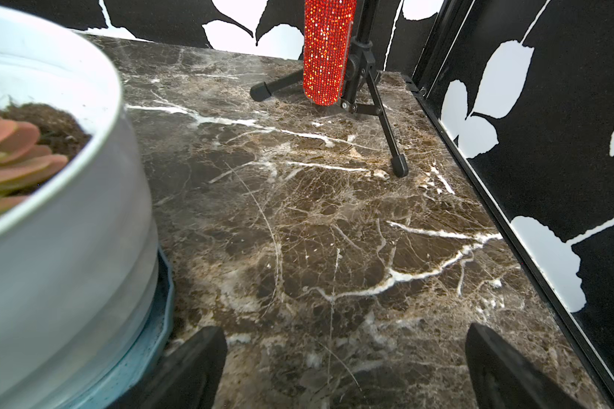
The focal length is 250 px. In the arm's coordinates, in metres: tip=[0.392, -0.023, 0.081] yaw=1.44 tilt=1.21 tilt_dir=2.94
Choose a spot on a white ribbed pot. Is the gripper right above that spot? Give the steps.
White ribbed pot: pixel (74, 244)
Spot straight below the gripper: (321, 370)
Gap right in the picture ≈ -0.078 m
Gap up in the picture ≈ 0.007 m
Picture right, in the arm's axes = (cos(yaw), sin(yaw)) = (cos(1.44), sin(1.44)) = (0.130, 0.991)
Picture up, in the arm's axes = (-sin(yaw), cos(yaw)) = (-0.991, 0.130)
Move = gap right × picture right + gap up × picture up = -0.078 × (0.130, 0.991) + 0.007 × (-0.991, 0.130) = (-0.017, -0.076) m
Target = tip + move = (0.392, -0.023) + (-0.017, -0.076) = (0.375, -0.099) m
Length of the move = √((-0.017)² + (-0.076)²) = 0.078 m
Lined up (within 0.02 m)? 0.078 ≥ 0.02, so no
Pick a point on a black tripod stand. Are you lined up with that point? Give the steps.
Black tripod stand: pixel (361, 71)
Spot straight below the gripper: (321, 370)
Gap right in the picture ≈ 0.019 m
Gap up in the picture ≈ 0.232 m
Picture right, in the arm's axes = (cos(yaw), sin(yaw)) = (cos(1.44), sin(1.44)) = (0.130, 0.991)
Picture up, in the arm's axes = (-sin(yaw), cos(yaw)) = (-0.991, 0.130)
Move = gap right × picture right + gap up × picture up = 0.019 × (0.130, 0.991) + 0.232 × (-0.991, 0.130) = (-0.227, 0.049) m
Target = tip + move = (0.392, -0.023) + (-0.227, 0.049) = (0.165, 0.026) m
Length of the move = √((-0.227)² + 0.049²) = 0.232 m
Lined up (within 0.02 m)? 0.232 ≥ 0.02, so no
